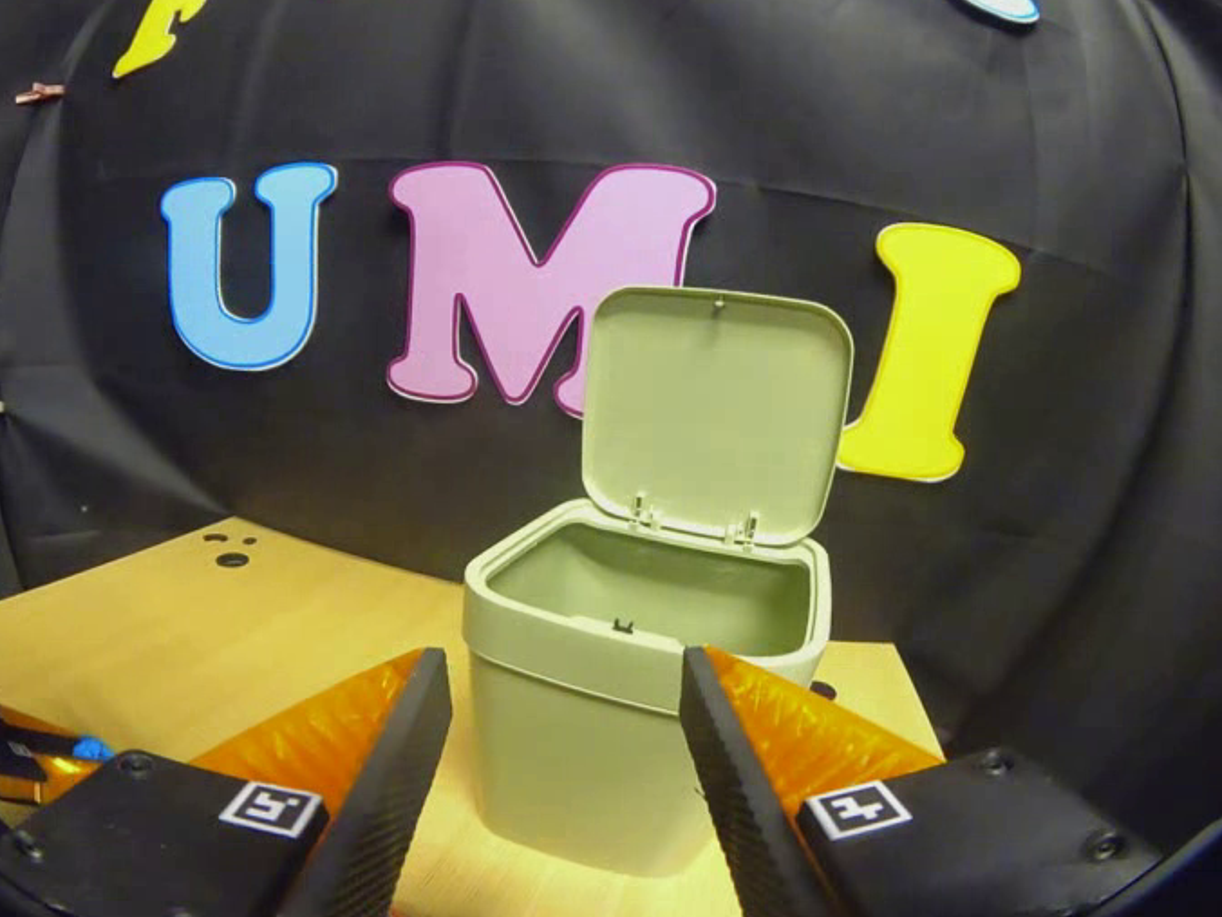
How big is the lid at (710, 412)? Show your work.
True span: about 19.4 cm
Edge pixels: (584, 397), (841, 429)
Apparent span = sqrt((841 - 584)^2 + (429 - 397)^2) = 259 px
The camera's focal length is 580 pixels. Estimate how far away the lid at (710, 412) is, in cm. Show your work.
Depth = focal length * true span / apparent span = 580 * 19.4 / 259 = 43.4 cm
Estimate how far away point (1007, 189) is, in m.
0.43
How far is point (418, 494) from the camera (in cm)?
73.9
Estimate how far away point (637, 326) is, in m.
0.42
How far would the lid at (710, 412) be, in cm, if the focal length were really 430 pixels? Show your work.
Depth = focal length * true span / apparent span = 430 * 19.4 / 259 = 32.2 cm
